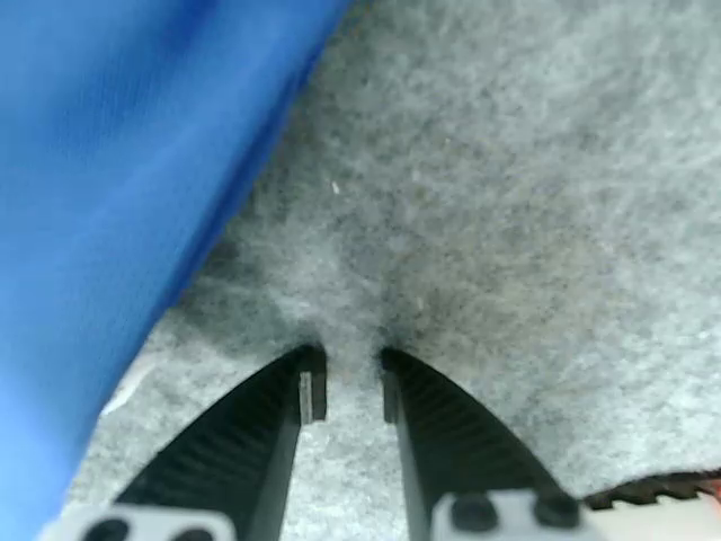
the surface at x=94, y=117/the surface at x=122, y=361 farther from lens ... The surface at x=122, y=361.
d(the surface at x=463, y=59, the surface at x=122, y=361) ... 10.2 cm.
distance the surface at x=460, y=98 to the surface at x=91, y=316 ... 9.2 cm.
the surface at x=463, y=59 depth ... 10.2 cm.
